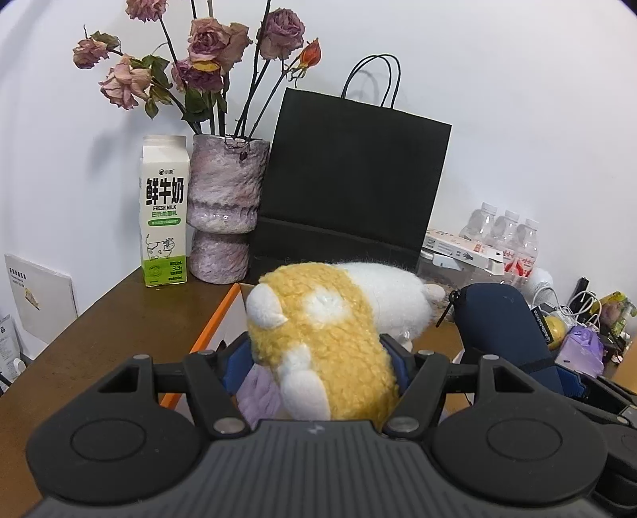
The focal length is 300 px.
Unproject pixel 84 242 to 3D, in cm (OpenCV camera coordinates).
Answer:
(-58.3, -5.9, 57.7)

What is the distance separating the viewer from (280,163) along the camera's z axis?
0.409 meters

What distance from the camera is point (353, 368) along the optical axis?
105mm

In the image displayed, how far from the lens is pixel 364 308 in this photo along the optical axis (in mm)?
130

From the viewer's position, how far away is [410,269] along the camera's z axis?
17.62 inches

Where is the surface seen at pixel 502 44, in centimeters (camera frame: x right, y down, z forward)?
(37.4, -44.5, 38.4)

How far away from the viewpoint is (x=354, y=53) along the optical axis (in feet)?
1.397

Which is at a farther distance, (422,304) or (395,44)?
(395,44)

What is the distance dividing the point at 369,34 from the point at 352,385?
1.828ft

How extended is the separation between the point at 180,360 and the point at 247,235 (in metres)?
0.235

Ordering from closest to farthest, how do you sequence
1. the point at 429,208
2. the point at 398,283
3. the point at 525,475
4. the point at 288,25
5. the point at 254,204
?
the point at 525,475
the point at 398,283
the point at 288,25
the point at 429,208
the point at 254,204

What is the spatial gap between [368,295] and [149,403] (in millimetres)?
111

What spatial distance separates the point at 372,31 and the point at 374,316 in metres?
0.521

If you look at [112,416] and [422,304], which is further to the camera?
[422,304]

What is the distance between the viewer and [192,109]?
36.9cm

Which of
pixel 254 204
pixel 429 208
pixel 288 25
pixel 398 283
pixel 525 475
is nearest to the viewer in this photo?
pixel 525 475

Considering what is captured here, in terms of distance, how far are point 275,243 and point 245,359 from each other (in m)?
0.339

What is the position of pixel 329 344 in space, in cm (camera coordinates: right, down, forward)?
(0.5, 3.0, 11.0)

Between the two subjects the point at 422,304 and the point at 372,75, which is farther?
the point at 372,75

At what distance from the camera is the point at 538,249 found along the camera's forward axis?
540mm

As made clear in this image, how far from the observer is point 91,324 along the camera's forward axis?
30.4cm

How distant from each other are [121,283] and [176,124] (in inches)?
12.30

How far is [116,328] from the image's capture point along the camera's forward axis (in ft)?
1.034
